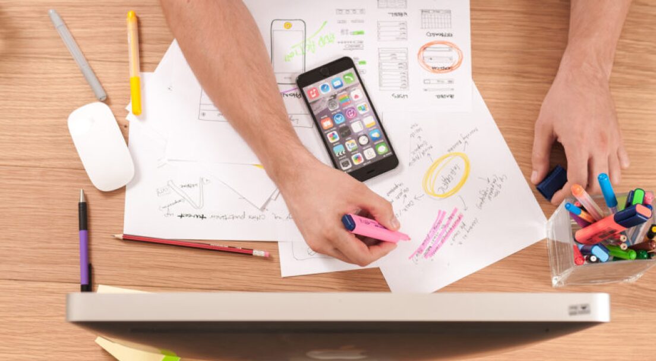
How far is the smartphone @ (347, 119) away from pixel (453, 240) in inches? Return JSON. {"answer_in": 7.3}
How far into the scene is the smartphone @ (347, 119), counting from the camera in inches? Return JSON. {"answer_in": 35.7}
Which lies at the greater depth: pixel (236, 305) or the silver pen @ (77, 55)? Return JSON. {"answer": "silver pen @ (77, 55)"}
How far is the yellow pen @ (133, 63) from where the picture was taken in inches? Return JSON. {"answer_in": 36.2}
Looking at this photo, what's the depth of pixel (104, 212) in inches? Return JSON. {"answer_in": 35.4}
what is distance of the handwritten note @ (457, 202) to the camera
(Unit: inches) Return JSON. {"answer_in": 35.4}
